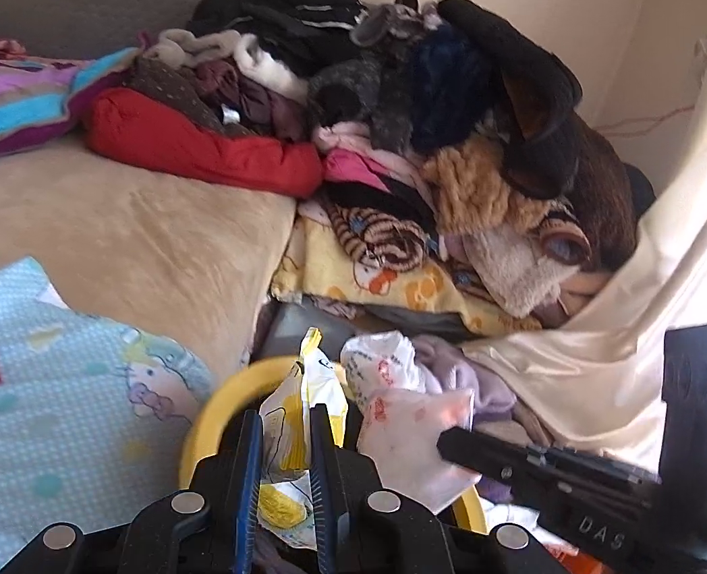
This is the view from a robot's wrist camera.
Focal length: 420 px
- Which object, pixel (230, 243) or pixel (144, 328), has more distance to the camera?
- pixel (230, 243)
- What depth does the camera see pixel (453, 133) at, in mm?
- 822 millimeters
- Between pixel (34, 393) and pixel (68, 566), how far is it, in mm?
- 272 millimeters
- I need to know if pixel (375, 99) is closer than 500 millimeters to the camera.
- no
